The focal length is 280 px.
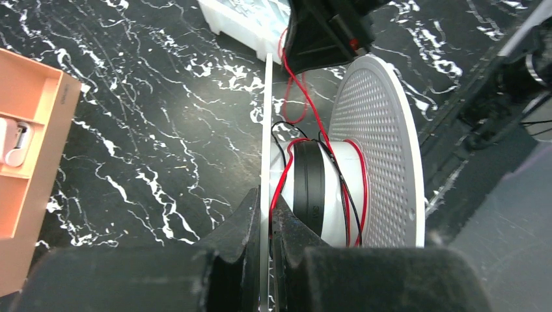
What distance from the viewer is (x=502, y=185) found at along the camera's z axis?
40.8cm

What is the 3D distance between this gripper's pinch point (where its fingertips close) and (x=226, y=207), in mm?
279

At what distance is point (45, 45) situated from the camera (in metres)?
0.47

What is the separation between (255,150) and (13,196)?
1.133ft

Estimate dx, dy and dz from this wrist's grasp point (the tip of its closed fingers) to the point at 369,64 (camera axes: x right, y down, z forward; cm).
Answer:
(6.2, -7.5, 2.0)

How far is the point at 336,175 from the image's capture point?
169 mm

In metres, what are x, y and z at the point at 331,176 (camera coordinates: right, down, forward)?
(0.036, 0.011, 0.168)

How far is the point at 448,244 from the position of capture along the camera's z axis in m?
0.40

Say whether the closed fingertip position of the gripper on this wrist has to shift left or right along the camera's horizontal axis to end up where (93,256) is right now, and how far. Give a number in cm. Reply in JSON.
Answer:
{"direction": "left", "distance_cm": 1.8}

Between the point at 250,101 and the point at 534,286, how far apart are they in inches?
19.02

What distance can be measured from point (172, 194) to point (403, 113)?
0.37 metres

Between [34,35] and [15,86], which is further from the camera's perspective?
[34,35]

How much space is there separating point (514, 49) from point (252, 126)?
1.415ft

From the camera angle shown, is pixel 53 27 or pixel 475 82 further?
pixel 53 27

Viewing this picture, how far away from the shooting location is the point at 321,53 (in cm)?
26.2

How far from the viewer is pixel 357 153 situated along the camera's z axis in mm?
179

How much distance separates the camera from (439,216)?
40.4 centimetres

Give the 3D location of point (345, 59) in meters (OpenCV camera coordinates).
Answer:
(0.068, -0.090, 0.255)

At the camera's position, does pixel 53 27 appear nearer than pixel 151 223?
No

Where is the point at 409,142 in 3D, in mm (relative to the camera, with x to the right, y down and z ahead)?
(60, -7, 121)

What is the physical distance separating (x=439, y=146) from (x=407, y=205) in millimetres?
361

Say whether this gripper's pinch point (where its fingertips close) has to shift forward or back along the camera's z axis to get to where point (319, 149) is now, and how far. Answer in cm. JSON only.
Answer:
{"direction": "forward", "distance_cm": 2.7}

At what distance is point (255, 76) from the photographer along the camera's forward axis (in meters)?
0.45

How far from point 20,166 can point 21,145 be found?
0.03 m

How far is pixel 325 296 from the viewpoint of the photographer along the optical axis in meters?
0.03
